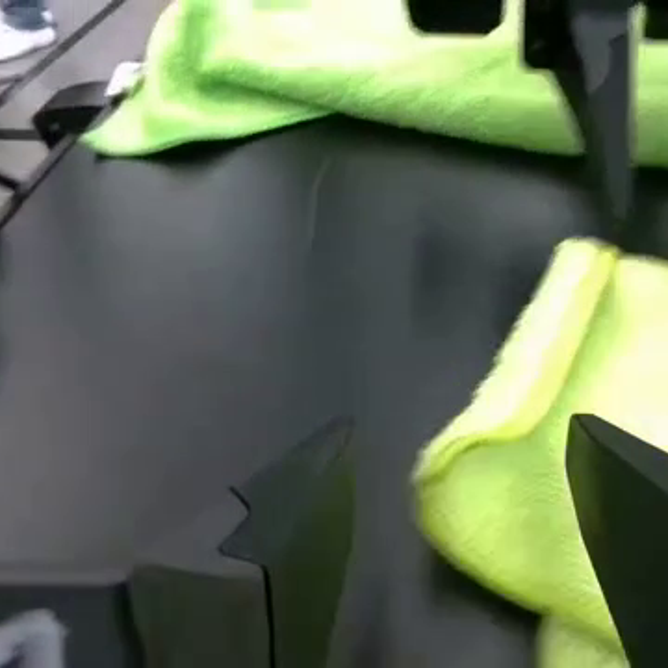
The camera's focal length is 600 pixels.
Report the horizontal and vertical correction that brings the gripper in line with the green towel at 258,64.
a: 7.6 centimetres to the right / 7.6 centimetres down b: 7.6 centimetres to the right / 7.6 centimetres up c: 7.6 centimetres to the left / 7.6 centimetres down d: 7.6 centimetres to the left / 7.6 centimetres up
d
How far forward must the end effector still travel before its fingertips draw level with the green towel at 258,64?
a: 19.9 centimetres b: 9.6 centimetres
a
